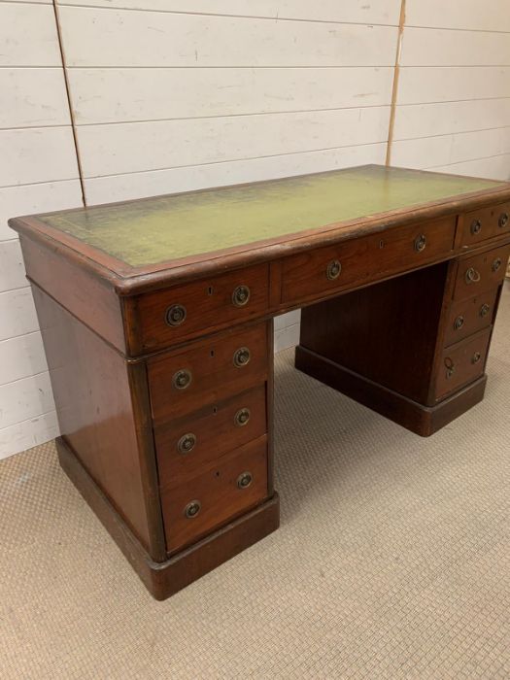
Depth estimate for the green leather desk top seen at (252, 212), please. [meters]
2.148 meters
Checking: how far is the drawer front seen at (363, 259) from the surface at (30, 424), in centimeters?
123.8 centimeters
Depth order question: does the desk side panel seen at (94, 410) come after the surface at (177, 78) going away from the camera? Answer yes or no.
No
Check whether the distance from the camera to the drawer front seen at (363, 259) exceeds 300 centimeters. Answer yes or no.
No
